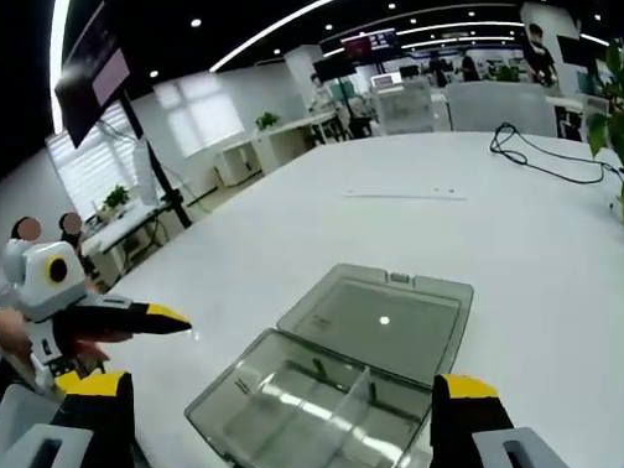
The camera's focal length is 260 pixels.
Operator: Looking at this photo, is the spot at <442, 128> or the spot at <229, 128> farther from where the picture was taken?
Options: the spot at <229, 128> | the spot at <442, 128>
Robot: the spot at <229, 128>
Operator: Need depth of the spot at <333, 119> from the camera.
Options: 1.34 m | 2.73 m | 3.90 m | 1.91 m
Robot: 3.90 m
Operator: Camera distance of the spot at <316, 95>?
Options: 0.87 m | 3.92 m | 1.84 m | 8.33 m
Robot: 3.92 m
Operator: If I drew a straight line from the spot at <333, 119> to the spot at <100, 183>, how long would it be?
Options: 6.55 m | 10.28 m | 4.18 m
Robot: 4.18 m
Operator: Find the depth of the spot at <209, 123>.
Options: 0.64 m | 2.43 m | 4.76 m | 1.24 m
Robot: 4.76 m
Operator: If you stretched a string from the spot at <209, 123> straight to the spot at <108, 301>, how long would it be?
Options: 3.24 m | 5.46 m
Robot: 5.46 m
